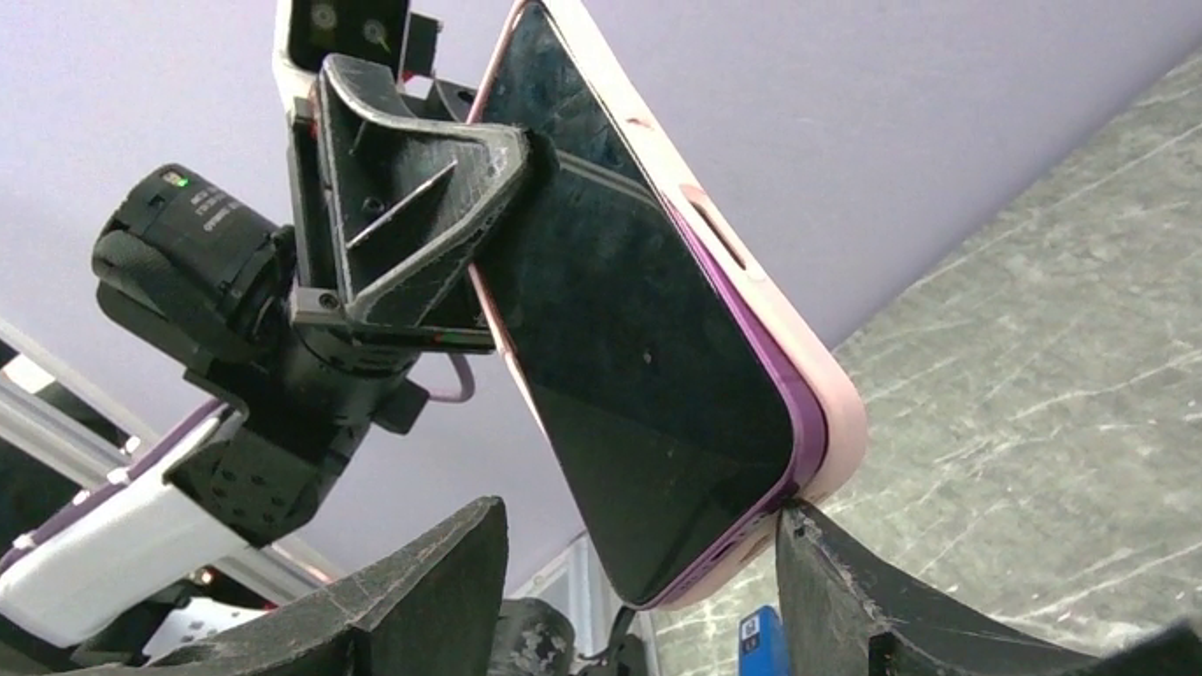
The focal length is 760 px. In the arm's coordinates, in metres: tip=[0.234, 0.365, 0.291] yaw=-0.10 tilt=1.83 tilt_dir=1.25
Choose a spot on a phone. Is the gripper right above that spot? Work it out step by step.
Phone: at (692, 395)
Spot straight below the gripper: (689, 557)
Error right in the image ≈ 0.020 m
Error up in the image ≈ 0.014 m
Image right, in the arm's axes = (cos(yaw), sin(yaw)) = (cos(-0.10), sin(-0.10)) = (0.995, -0.100)
Image up, in the arm's axes = (-sin(yaw), cos(yaw)) = (0.100, 0.995)
Move = error right · image right + error up · image up = 0.020 · (0.995, -0.100) + 0.014 · (0.100, 0.995) = (0.021, 0.012) m
Target = tip + move = (0.234, 0.365) + (0.021, 0.012) = (0.255, 0.377) m
Distance to move = √(0.021² + 0.012²) = 0.024 m
Lined up (within 0.02 m)? 0.024 ≥ 0.02, so no
